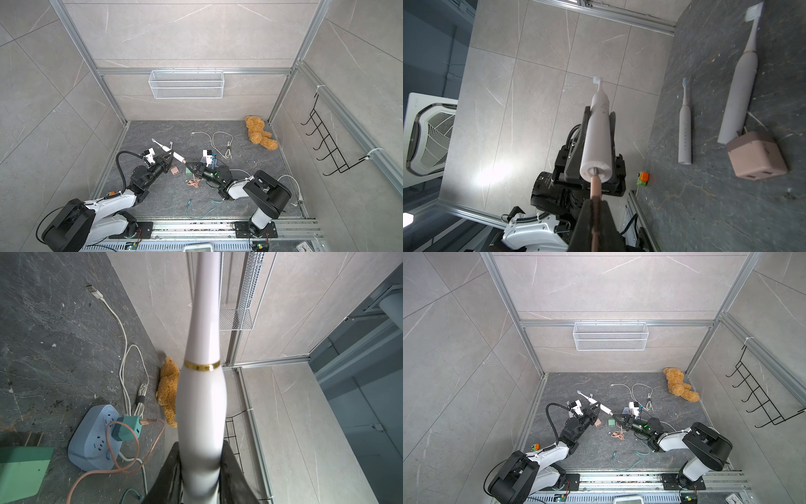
Camera distance of the spot at pixel 522,129 in metres? Reply in plain English.
Around 0.673m.
Does the pink plug at pixel 595,183 appear deeper in the image than the spot at pixel 491,59? Write 1 for yes and 0 for no.
0
How far into the scene is the spot at pixel 650,160, counting from the camera in metres? Reply in plain English.
Close to 0.515m.
Which is at less depth: the spot at pixel 654,101 or the spot at pixel 696,48? Reply in plain English.
I'd say the spot at pixel 696,48.
Is the spot at pixel 649,40 more distant from the camera than 0.4m? Write 1 for yes and 0 for no.
1
what is distance of the spot at pixel 550,70 to the camera
Measure in metres. Reply in plain English.
Around 0.658m.
What's the straight distance from the spot at pixel 522,129 over to the pink plug at pixel 595,183 in metres? Reply in plain English.
Around 0.675m.
What is the true 3D distance from the spot at pixel 649,40 to the spot at pixel 650,160 in metres? Reply in plain English.
roughly 0.507m
